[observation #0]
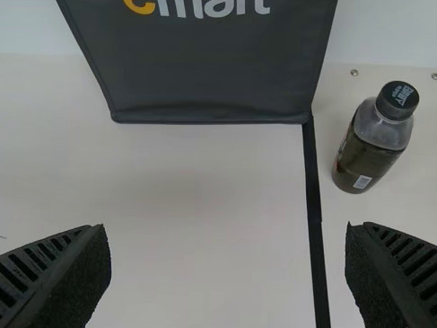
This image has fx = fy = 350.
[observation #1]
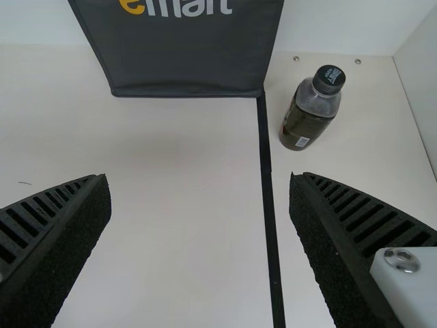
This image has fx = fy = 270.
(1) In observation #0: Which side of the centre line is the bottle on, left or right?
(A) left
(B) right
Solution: (B)
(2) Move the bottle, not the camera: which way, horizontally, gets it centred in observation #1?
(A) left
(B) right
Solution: (A)
